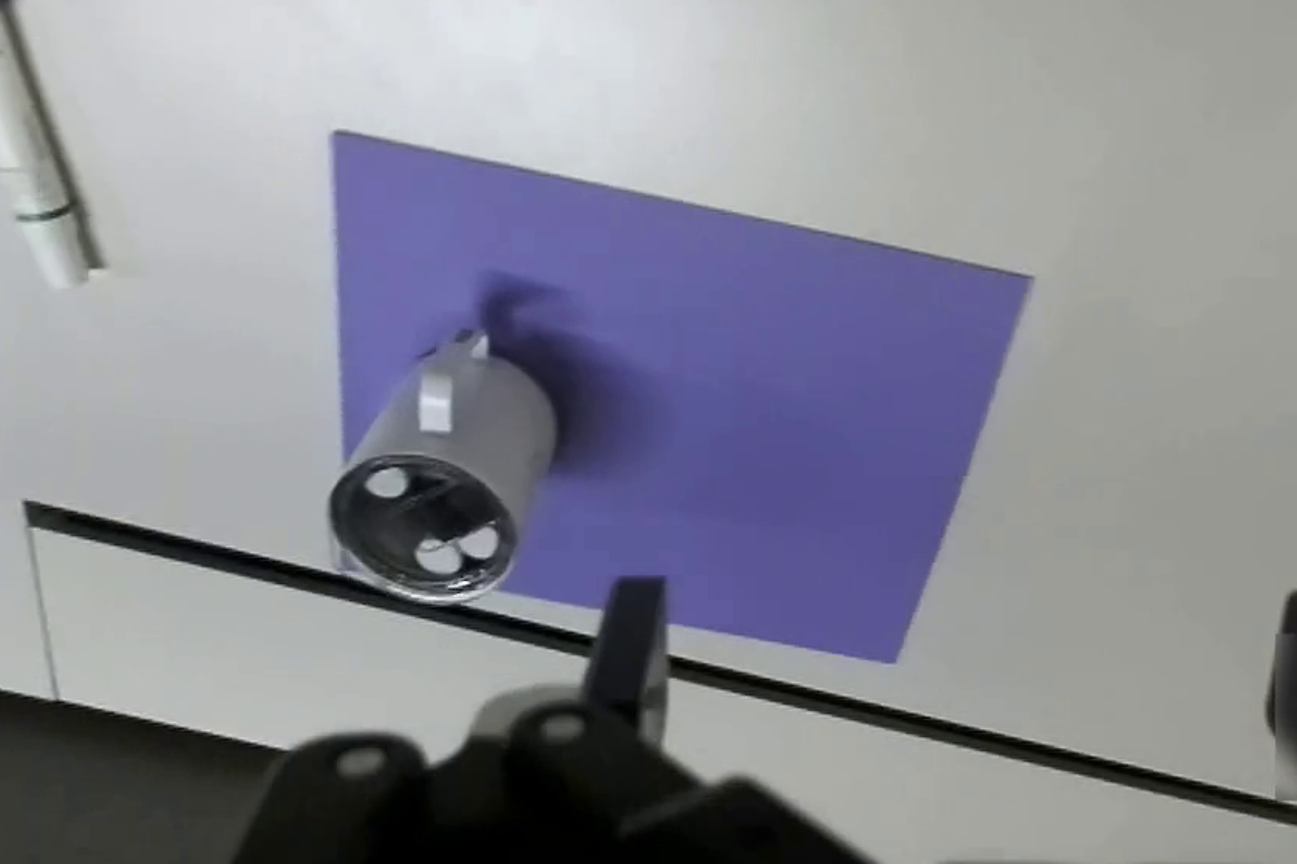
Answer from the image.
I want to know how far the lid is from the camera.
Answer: 519 millimetres
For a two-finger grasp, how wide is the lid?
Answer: 84 millimetres
